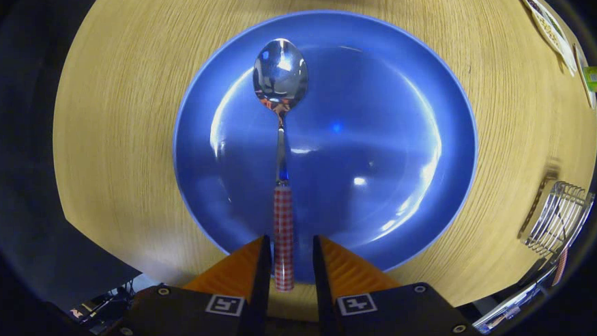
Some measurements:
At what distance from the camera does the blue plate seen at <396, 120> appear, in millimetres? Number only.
143
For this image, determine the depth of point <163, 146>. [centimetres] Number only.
17.1
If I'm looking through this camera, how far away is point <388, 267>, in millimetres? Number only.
144
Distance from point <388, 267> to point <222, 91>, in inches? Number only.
7.5
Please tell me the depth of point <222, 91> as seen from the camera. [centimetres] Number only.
13.9
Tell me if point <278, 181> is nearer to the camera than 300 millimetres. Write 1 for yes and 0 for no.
1
